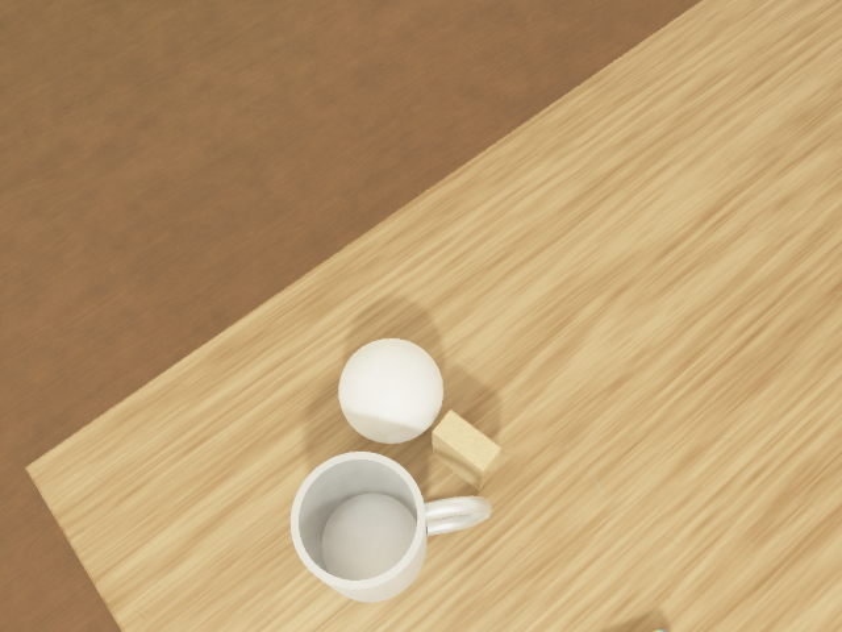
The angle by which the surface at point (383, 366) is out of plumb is 81 degrees.
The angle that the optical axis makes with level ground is 65 degrees.
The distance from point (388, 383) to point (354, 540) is 4 in.
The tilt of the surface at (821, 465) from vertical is 90 degrees.
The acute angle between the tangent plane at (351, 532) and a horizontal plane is 0 degrees.
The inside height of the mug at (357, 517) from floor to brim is 3 in.
